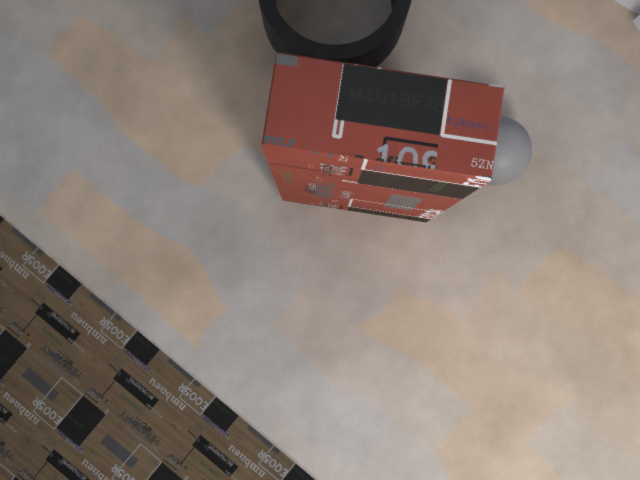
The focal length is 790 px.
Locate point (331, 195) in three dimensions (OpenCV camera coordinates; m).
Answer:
(0.006, -0.025, 0.442)

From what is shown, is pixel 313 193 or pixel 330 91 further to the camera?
pixel 313 193

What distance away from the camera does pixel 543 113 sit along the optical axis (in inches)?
20.13

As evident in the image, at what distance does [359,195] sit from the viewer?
16.66 inches

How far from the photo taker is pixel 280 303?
503mm

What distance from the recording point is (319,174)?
370 mm

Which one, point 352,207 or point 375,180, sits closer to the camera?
point 375,180

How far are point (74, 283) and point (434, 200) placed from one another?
1025mm

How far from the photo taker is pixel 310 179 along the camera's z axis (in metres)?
0.39

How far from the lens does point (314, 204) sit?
500 millimetres

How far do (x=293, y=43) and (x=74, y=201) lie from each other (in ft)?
0.57

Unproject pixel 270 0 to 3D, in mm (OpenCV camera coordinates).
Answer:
(-29, -141, 467)

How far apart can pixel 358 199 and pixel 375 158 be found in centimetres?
12.6

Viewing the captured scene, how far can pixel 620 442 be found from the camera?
498 mm

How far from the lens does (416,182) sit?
1.147 ft

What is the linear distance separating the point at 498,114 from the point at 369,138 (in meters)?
0.05

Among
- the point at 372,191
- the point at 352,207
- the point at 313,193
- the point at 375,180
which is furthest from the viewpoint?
the point at 352,207
